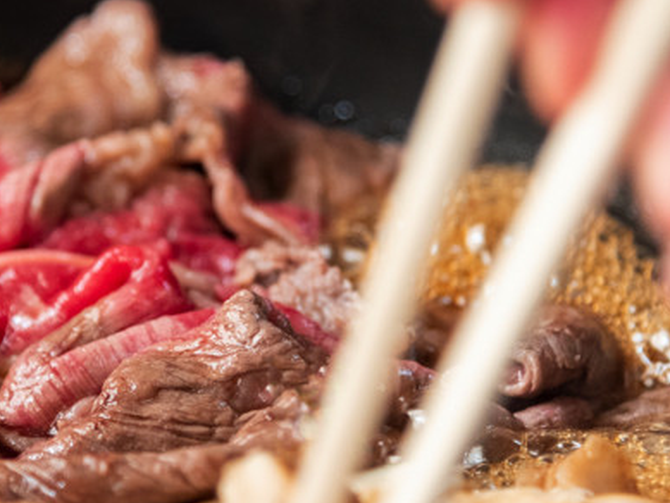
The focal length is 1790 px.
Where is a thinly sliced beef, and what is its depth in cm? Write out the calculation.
Location: (166, 419)
Edges: (0, 495), (300, 336)
Size in the image = sqrt((300 - 0)**2 + (495 - 336)**2) = 340 px
True size ~ 6.9 cm
Depth = focal length * true size / size in the image = 1790 * 6.9 / 340 = 36.3 cm
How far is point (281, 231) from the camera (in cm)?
46.5
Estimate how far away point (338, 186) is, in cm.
48.9
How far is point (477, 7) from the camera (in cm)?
23.1
